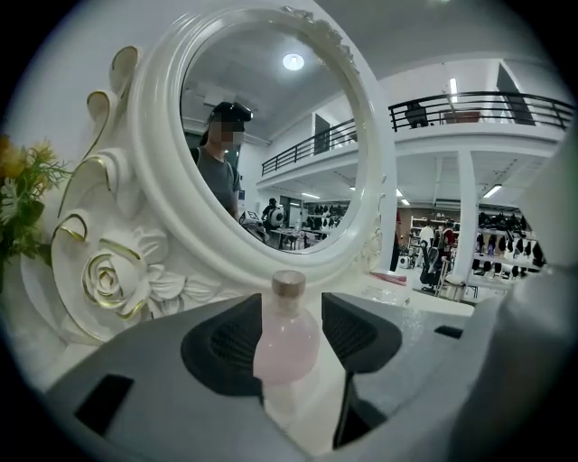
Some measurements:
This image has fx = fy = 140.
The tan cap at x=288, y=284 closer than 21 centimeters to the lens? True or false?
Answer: true
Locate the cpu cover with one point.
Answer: I can't find the cpu cover in this picture.
